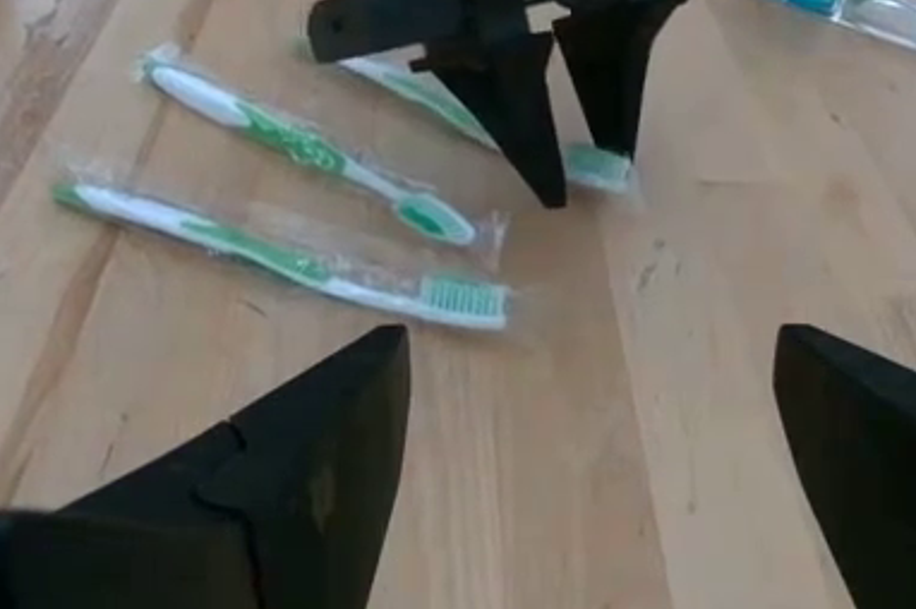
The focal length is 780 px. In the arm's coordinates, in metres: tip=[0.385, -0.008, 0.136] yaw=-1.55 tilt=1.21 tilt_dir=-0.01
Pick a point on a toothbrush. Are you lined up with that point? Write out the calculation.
Toothbrush: pixel (269, 125)
Where the gripper would land if lowered vertically: below the image
Gap right in the image ≈ -0.108 m
Gap up in the image ≈ 0.204 m
Image right, in the arm's axes = (cos(yaw), sin(yaw)) = (cos(-1.55), sin(-1.55)) = (0.021, -1.000)
Image up, in the arm's axes = (-sin(yaw), cos(yaw)) = (1.000, 0.021)
Move = gap right × image right + gap up × image up = -0.108 × (0.021, -1.000) + 0.204 × (1.000, 0.021) = (0.202, 0.112) m
Goal = tip + move = (0.385, -0.008) + (0.202, 0.112) = (0.587, 0.104) m
Distance to move = √(0.202² + 0.112²) = 0.231 m
Lined up (within 0.02 m)? 0.231 ≥ 0.02, so no
